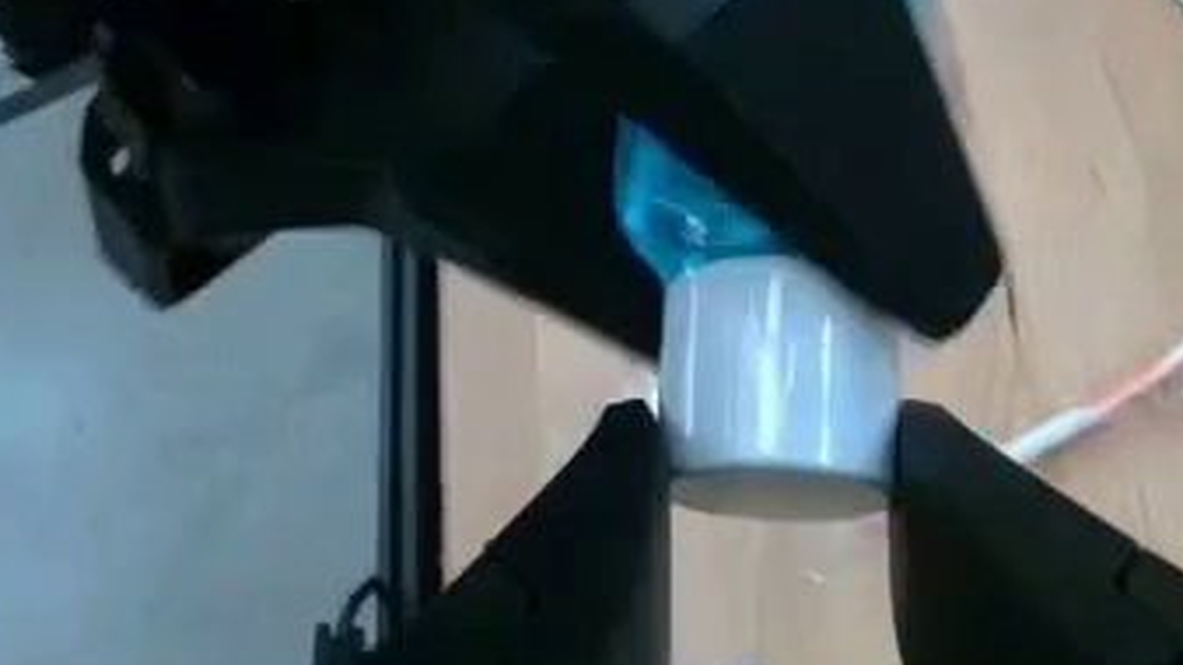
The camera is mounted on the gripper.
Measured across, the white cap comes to 2.1 cm.
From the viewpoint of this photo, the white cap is 9.5 cm away.
